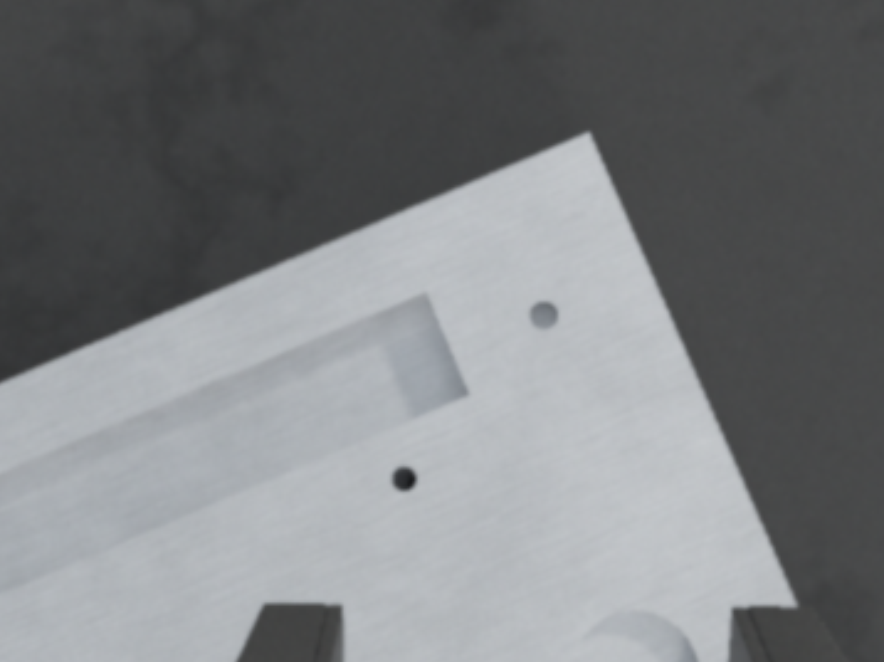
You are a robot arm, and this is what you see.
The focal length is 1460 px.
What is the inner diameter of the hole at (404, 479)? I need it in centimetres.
approx. 0.6 cm
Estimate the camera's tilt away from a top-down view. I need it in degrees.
approx. 8°
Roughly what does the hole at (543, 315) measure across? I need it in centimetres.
approx. 0.7 cm
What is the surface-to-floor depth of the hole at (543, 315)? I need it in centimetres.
approx. 0.7 cm
